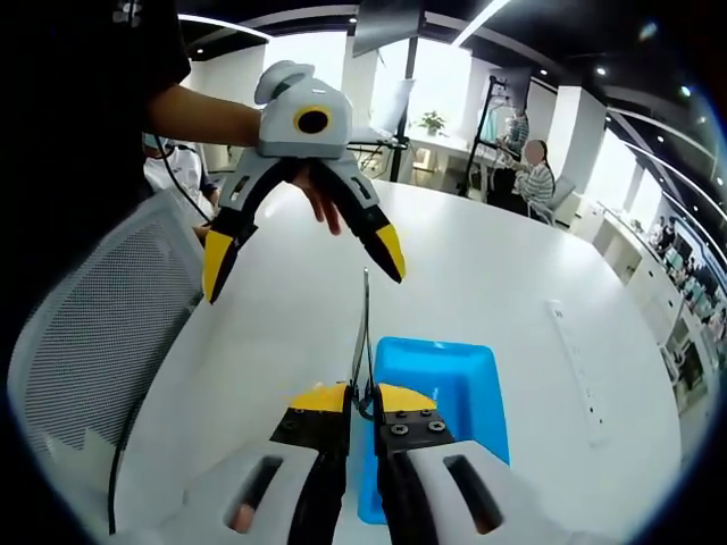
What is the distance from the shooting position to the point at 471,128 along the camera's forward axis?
117.25 inches

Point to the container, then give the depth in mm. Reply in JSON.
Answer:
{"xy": [437, 376], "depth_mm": 241}

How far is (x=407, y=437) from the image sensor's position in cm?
6.5

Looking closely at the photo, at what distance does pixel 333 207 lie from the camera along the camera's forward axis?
24.7 cm

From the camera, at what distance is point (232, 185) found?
0.156m

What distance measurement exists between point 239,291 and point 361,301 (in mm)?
175

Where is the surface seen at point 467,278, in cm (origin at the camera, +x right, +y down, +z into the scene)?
(17.8, 0.2, 39.0)

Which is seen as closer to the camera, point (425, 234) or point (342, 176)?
point (342, 176)

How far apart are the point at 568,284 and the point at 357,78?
3.940m

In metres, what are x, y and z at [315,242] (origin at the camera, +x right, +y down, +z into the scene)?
(-0.088, -0.063, 0.416)

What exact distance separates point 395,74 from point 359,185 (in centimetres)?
377.9

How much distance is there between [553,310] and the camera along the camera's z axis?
1.149 ft

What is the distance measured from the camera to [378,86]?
2.794 m

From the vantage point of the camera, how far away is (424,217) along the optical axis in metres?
0.546

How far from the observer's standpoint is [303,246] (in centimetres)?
40.3

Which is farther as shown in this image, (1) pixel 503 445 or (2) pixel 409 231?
(2) pixel 409 231

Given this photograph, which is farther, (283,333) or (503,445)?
(283,333)

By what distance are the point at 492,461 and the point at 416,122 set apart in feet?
10.843
